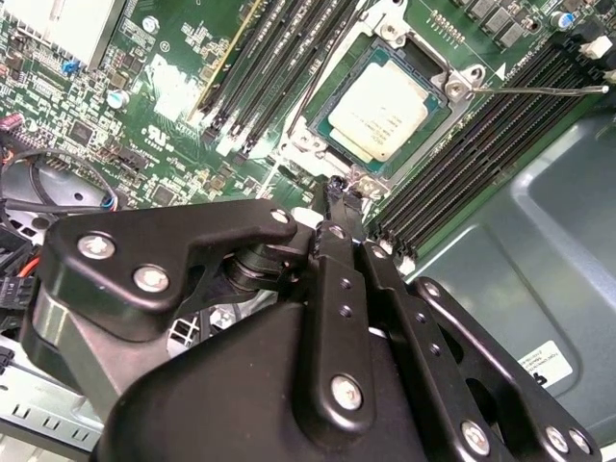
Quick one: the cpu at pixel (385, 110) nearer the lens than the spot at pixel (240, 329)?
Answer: No.
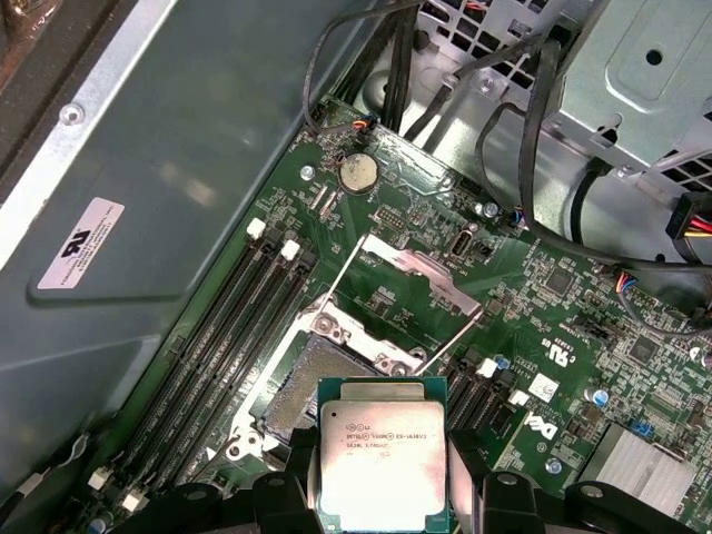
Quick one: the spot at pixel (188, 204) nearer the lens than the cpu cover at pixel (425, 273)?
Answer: Yes.
